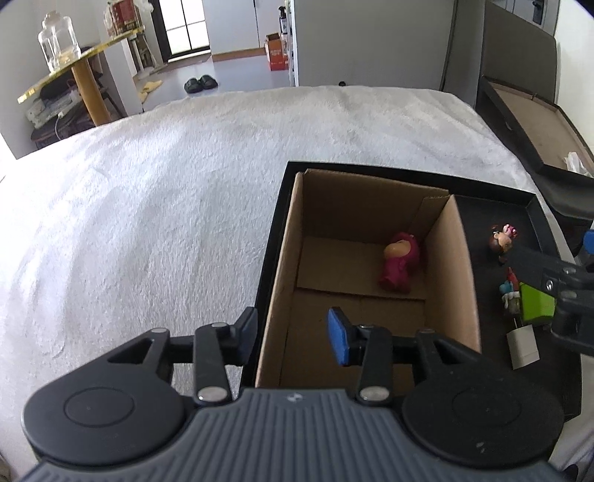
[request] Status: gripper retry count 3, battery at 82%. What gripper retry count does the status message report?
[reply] The status message reports a gripper retry count of 3.
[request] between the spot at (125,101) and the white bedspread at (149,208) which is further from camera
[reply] My answer is the spot at (125,101).
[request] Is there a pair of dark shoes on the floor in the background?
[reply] Yes, a pair of dark shoes is on the floor in the background.
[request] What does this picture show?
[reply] A robot gripper faces an open cardboard box with a pink toy figure inside, set on a black tray on a white-covered surface, with small toys beside the box and a room in the background.
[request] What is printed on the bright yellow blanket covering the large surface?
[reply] The blanket is white, not yellow.
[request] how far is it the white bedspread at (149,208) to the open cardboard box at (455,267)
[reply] 15.3 inches
